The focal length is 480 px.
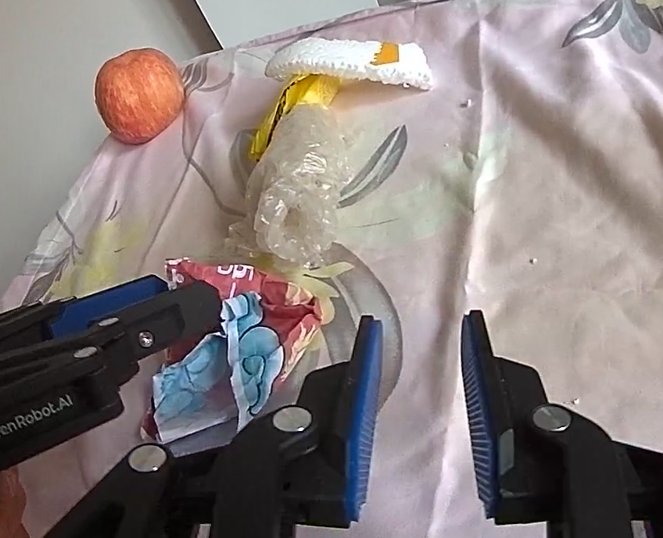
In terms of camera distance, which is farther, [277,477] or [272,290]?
[272,290]

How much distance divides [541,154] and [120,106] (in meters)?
0.323

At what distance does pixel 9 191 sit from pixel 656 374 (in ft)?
3.437

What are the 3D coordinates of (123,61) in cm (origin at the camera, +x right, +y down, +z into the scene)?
(-18.7, -16.9, 36.1)

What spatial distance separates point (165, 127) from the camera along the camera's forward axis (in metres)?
0.389

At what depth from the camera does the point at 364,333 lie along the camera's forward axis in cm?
11.8

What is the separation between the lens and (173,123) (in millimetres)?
393

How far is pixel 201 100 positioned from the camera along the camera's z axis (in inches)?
15.11

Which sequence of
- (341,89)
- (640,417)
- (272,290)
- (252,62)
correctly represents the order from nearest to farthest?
1. (640,417)
2. (272,290)
3. (341,89)
4. (252,62)

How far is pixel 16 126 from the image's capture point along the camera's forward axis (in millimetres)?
745

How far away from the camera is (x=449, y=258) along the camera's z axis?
0.641ft

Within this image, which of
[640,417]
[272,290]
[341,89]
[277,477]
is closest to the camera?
[277,477]

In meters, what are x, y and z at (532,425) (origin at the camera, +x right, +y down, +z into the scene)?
(0.034, 0.029, 0.077)

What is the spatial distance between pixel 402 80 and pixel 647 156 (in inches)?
5.84

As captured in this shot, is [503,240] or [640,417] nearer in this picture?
[640,417]

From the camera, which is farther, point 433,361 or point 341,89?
point 341,89

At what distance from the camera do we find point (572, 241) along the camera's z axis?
0.567 ft

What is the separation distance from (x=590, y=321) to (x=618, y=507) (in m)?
0.111

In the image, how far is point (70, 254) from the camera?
13.50 inches

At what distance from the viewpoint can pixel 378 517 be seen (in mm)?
146

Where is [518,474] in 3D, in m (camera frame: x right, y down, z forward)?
(0.030, 0.036, 0.072)

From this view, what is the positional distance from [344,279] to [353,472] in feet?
0.458

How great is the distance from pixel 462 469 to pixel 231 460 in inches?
3.76
